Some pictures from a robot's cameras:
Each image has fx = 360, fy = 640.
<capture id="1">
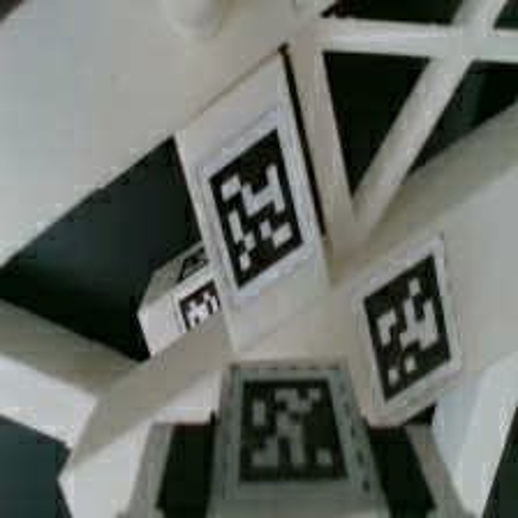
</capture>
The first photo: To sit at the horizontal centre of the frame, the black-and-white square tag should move left.
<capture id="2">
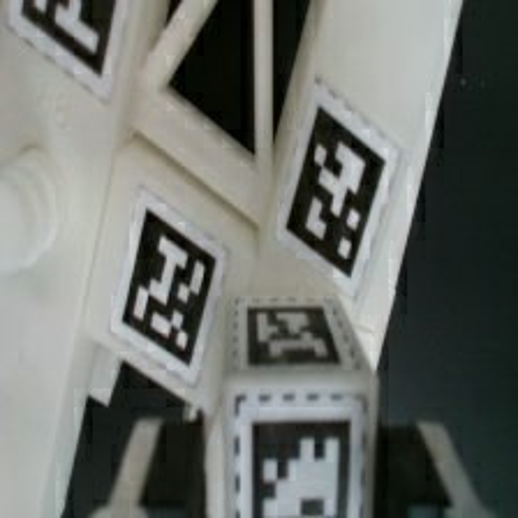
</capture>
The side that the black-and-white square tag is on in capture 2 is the left.
